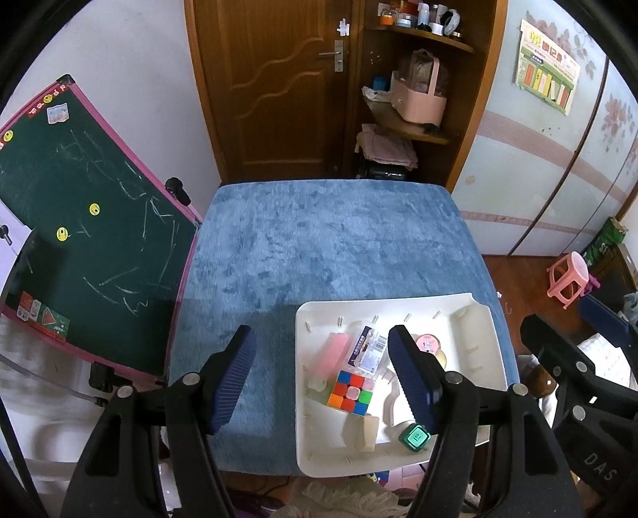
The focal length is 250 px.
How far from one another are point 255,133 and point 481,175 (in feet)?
4.109

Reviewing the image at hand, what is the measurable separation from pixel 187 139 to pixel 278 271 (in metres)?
1.059

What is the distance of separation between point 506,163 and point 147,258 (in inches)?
52.23

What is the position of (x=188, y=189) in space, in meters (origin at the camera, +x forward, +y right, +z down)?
(1.134, -0.699, -0.416)

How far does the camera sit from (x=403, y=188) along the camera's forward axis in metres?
0.613

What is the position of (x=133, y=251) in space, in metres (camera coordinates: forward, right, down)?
(0.454, -0.435, -0.036)

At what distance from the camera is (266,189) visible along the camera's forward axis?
60.4 centimetres

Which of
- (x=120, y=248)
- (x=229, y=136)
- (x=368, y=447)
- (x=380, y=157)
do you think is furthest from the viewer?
(x=229, y=136)

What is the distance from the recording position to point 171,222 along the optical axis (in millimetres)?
590

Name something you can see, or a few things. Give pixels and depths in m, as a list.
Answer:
- pink eraser [331, 355]: 0.355 m
- desk [331, 247]: 0.498 m
- white tray [485, 319]: 0.330 m
- green square box [415, 437]: 0.263 m

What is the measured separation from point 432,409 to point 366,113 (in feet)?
4.766

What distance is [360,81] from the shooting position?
1007 mm

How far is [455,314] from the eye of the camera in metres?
0.397

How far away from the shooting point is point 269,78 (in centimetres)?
100.1

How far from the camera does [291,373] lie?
360 millimetres

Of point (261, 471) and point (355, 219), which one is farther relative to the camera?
point (355, 219)

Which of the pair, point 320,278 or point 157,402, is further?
point 320,278

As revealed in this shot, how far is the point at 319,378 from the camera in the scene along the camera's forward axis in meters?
0.333
